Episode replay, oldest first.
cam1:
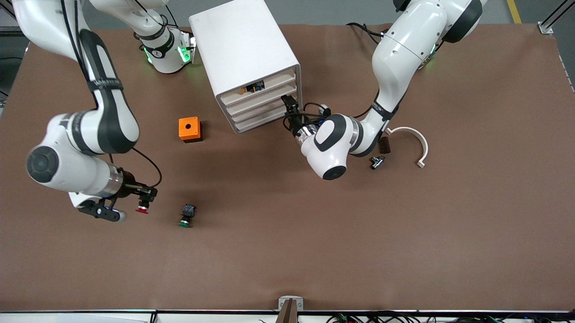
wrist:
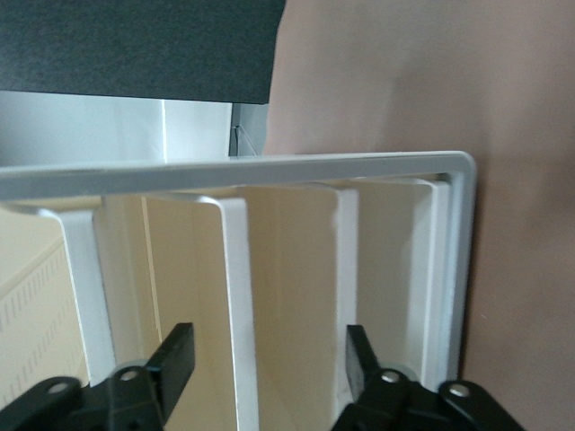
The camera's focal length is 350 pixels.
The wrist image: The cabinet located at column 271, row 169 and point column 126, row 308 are 0.100 m apart.
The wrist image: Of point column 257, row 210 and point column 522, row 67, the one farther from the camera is point column 257, row 210.
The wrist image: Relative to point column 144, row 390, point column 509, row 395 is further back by 0.106 m.
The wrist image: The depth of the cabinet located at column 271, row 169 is 0.169 m.
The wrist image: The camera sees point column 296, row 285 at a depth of 0.254 m.
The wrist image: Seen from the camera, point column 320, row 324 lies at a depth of 0.228 m.
